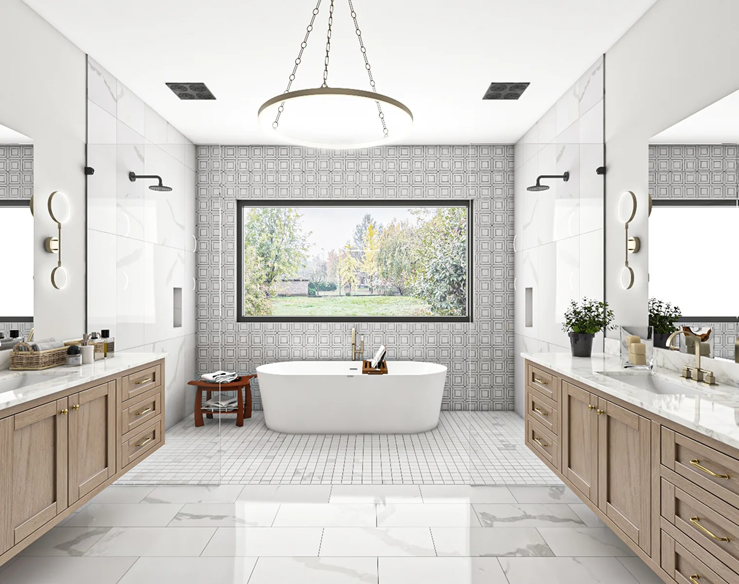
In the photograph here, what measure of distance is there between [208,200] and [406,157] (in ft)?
6.98

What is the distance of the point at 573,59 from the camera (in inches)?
133

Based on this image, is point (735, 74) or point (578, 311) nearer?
point (735, 74)

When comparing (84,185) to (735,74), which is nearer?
(735,74)

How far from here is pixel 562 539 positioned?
8.41 ft

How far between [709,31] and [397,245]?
338cm

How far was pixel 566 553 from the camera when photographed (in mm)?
2432

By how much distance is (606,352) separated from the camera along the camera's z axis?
3301 millimetres

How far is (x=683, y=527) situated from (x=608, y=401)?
616 millimetres

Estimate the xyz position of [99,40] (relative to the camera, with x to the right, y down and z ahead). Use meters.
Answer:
(-1.73, -1.61, 3.15)

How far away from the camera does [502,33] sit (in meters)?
3.06

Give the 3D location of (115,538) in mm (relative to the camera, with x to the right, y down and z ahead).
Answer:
(-1336, 1293, 2592)

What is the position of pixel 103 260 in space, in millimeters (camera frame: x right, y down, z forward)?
(-1865, -224, 3459)

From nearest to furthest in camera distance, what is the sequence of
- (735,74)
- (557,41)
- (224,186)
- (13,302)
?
1. (735,74)
2. (13,302)
3. (557,41)
4. (224,186)

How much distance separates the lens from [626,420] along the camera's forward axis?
6.65ft

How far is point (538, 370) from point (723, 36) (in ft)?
6.33

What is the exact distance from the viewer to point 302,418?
14.4ft

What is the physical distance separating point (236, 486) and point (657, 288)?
2.85 meters

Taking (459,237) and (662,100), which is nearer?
(662,100)

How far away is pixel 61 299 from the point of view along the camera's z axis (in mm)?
3051

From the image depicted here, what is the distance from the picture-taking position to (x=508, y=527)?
2709 millimetres

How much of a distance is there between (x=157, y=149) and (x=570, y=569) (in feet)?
13.4

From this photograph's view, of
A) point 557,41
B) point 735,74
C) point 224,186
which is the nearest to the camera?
point 735,74
